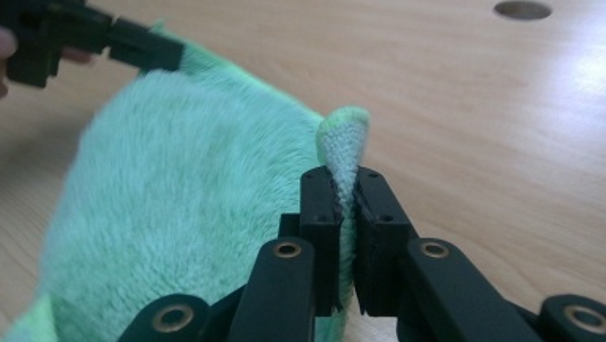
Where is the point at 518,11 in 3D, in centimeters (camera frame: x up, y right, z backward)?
(15.4, 20.7, -32.5)

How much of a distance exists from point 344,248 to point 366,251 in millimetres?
12

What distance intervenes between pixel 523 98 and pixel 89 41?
0.909 ft

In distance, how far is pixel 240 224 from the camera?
0.563 feet

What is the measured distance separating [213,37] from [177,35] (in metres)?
0.045

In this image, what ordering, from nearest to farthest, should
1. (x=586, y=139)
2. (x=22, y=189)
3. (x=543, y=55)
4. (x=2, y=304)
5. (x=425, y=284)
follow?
1. (x=425, y=284)
2. (x=2, y=304)
3. (x=586, y=139)
4. (x=22, y=189)
5. (x=543, y=55)

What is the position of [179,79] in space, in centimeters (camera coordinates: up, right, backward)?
(5.9, -8.0, -22.5)

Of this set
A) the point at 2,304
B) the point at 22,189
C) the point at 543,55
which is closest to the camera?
the point at 2,304

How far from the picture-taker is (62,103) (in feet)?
0.984

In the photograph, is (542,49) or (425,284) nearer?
(425,284)

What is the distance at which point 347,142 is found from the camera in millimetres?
113

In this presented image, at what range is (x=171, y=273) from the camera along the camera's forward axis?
0.160 m

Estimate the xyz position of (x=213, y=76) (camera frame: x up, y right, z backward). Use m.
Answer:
(0.061, -0.058, -0.224)

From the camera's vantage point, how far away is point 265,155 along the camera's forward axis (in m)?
0.188

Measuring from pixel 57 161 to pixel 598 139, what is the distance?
352 mm

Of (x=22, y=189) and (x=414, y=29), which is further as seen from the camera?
(x=414, y=29)

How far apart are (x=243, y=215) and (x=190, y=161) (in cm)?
5.0

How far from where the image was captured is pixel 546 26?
0.983 ft

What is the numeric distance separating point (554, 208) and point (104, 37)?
10.36 inches

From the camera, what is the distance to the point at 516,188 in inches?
7.17

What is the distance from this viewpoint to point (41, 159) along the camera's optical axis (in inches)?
9.75

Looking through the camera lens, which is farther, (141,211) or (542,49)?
(542,49)

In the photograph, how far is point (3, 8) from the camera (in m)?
0.170
